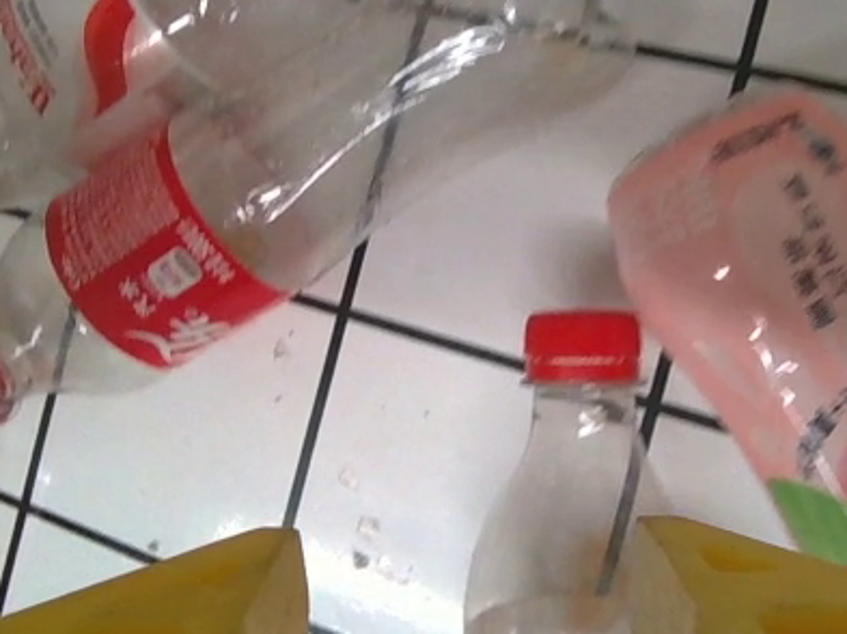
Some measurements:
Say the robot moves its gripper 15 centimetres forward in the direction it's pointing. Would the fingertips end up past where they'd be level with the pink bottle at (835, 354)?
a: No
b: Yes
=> b
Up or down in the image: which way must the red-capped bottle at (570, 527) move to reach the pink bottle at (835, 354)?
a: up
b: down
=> a
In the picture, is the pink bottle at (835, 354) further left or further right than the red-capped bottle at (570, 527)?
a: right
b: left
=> a
